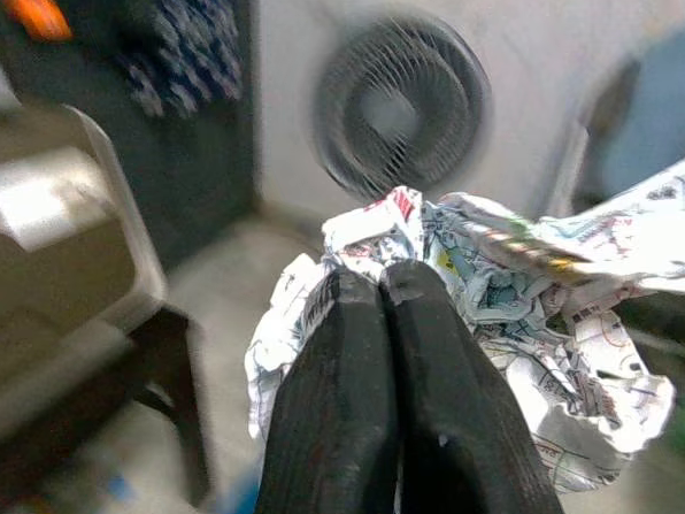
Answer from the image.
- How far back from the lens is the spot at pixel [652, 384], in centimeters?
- Depth: 9.8 cm.
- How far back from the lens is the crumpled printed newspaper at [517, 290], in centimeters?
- 11.0 cm or so.
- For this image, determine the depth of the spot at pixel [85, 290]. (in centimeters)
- Estimated at 42.8 cm.
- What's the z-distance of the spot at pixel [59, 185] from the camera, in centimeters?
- I'd say 39.5 cm.
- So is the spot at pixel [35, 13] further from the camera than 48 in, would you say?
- no
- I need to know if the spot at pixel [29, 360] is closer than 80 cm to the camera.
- yes
